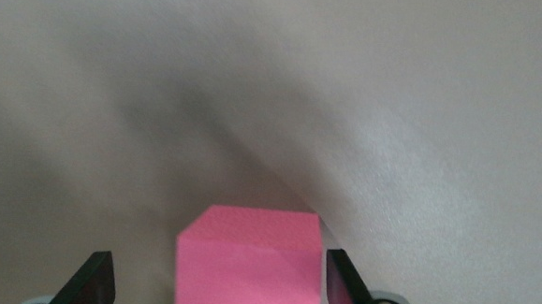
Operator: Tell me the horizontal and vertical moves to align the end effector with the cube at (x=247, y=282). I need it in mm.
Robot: 12 mm to the right and 1 mm down in the gripper's frame.
